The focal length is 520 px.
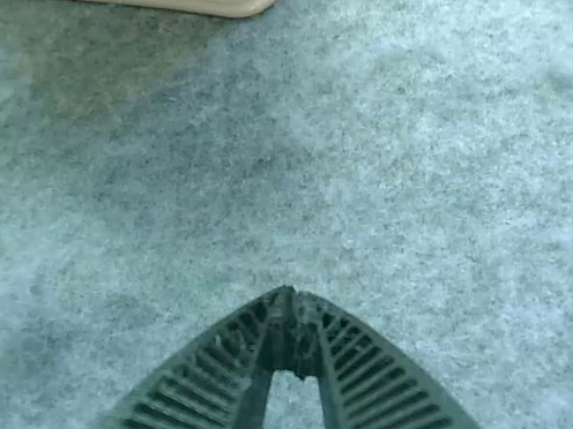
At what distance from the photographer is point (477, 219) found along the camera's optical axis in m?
0.165

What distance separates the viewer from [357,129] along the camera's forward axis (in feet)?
0.596

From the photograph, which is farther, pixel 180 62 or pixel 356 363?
pixel 180 62

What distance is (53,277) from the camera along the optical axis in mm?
177

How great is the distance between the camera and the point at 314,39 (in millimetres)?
198

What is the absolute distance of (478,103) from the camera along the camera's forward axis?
0.179m

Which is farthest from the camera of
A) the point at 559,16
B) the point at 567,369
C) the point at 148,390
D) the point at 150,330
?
the point at 559,16

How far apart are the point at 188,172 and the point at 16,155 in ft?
0.210

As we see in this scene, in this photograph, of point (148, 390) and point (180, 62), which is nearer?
point (148, 390)

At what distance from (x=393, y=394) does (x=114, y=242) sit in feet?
0.382

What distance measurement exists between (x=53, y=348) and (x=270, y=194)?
3.24 inches

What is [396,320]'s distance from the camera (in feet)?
0.516

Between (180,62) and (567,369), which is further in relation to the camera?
(180,62)

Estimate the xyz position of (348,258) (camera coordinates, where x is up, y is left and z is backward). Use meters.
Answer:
(-0.014, -0.020, -0.166)

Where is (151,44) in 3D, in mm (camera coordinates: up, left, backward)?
(66, 52, -207)

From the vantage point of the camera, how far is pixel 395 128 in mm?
180

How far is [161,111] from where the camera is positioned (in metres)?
0.195

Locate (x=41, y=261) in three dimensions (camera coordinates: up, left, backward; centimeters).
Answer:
(-1.5, 8.0, -18.0)

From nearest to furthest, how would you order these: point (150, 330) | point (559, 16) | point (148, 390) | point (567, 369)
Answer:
point (148, 390) < point (567, 369) < point (150, 330) < point (559, 16)

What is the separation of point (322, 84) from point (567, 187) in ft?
0.300

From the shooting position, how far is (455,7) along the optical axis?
19.5cm
